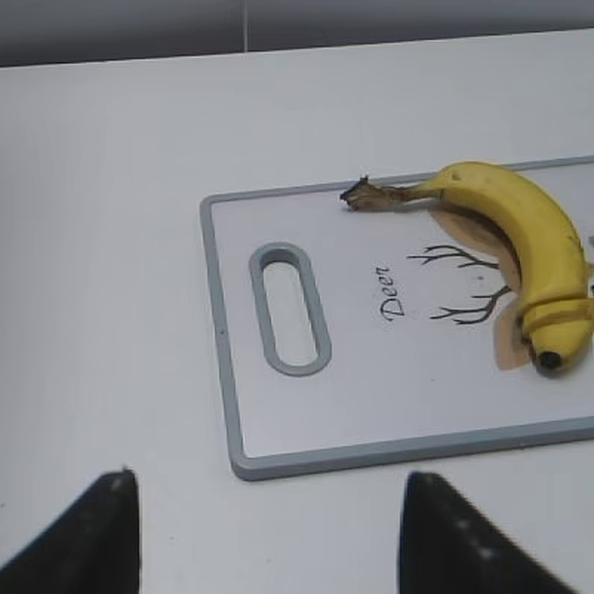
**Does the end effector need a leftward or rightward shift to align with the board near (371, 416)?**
Right.

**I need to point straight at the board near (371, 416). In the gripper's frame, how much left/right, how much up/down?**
Right by 5.9 centimetres and down by 11.2 centimetres.

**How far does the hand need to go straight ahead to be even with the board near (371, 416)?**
25.9 centimetres.

